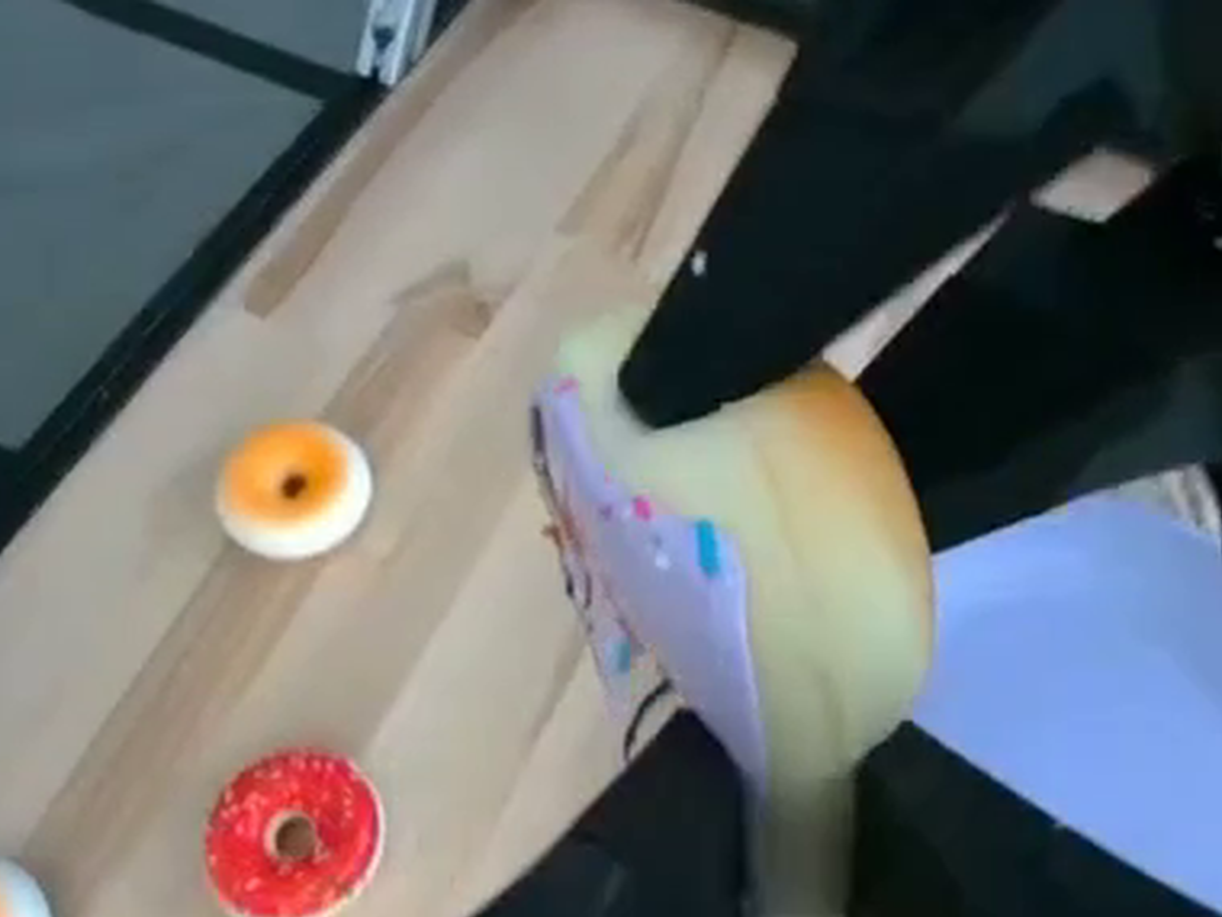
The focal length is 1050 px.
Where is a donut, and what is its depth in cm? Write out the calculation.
Location: (297, 471)
Edges: (217, 490), (371, 490)
Size in pixels = 371 - 217 = 154 px
Real size ~ 4.7 cm
Distance = focal length * real size / size in pixels = 1050 * 4.7 / 154 = 32.0 cm
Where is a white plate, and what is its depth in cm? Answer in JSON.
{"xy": [1146, 703], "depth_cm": 33.4}
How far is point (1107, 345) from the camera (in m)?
0.115
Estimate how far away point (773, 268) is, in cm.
9.4
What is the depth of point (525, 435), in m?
0.372
